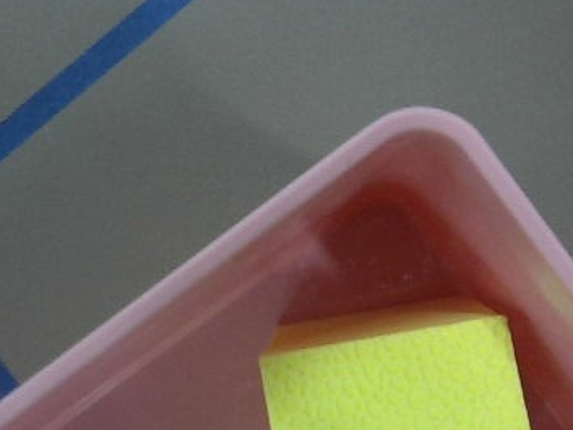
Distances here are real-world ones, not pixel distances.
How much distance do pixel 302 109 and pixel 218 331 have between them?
7.8 cm

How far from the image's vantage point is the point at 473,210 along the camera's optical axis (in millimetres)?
169

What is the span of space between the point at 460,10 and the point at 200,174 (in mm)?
100

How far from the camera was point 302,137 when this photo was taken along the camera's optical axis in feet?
0.807

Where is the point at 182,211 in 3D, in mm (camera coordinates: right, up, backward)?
(-34, 1, -248)

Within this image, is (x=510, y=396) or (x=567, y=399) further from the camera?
(x=567, y=399)

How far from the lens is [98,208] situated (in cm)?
25.0

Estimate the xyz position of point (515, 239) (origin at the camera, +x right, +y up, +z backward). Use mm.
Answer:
(46, -5, -150)

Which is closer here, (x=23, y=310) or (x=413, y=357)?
(x=413, y=357)

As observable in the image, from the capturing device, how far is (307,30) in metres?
0.246

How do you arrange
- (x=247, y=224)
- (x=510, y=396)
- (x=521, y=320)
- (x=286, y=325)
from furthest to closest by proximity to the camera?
1. (x=286, y=325)
2. (x=521, y=320)
3. (x=510, y=396)
4. (x=247, y=224)

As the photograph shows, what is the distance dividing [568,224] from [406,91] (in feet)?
0.221

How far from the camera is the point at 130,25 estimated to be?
0.821 feet

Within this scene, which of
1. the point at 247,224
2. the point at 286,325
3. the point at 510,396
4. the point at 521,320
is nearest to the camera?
the point at 247,224

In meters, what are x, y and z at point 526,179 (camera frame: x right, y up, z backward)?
(0.077, 0.011, -0.241)

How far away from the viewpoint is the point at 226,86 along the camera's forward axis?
0.248m

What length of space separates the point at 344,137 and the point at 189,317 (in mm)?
78

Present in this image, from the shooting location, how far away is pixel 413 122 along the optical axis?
0.140 meters

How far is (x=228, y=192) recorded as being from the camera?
9.74 inches

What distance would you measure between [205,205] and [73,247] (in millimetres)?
47

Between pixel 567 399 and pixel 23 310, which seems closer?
pixel 567 399

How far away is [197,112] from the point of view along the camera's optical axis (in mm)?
248

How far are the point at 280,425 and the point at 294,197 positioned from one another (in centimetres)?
6.5
